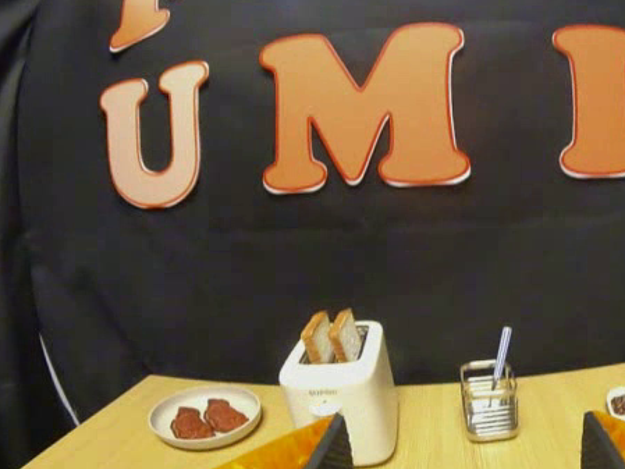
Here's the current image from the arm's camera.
<question>Let me know the depth of point (284, 224). Use a full sentence.</question>
<answer>Measured from the camera, point (284, 224) is 76.0 cm away.</answer>
<question>Camera-to-point (351, 351) range? Use a full sentence.</question>
<answer>The estimated depth of point (351, 351) from the camera is 56.7 cm.</answer>
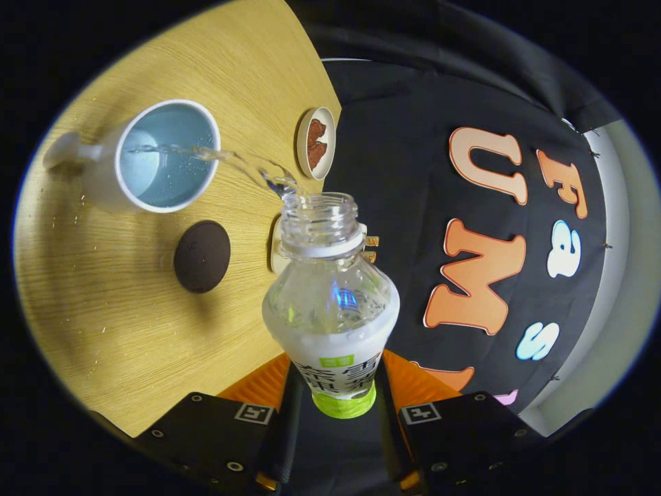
<question>Let me know the depth of point (387, 235). Use a full sentence.</question>
<answer>Measured from the camera, point (387, 235) is 59.8 cm away.</answer>
<question>Camera-to-point (441, 129) range? Use a full sentence.</question>
<answer>The estimated depth of point (441, 129) from the camera is 56.6 cm.</answer>
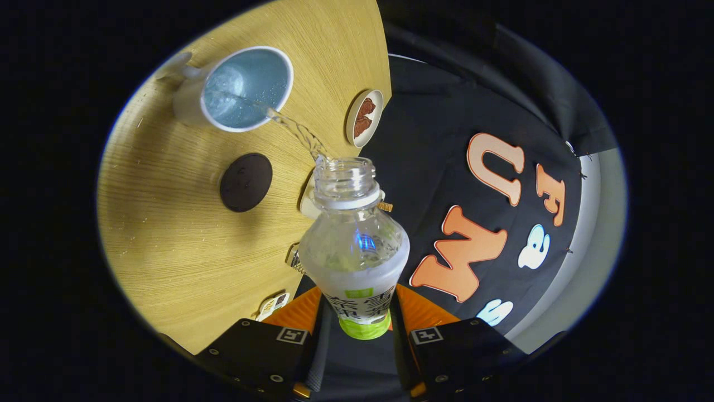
<question>Let me know the depth of point (401, 320). Use a full sentence.</question>
<answer>Measured from the camera, point (401, 320) is 8.9 cm away.</answer>
<question>Camera-to-point (336, 249) range? Use a full sentence.</question>
<answer>The estimated depth of point (336, 249) from the camera is 8.2 cm.</answer>
